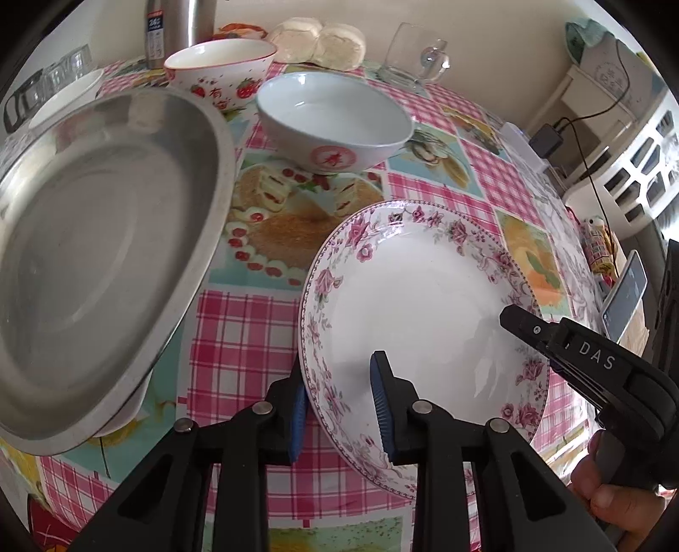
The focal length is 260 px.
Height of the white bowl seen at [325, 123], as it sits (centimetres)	5.4
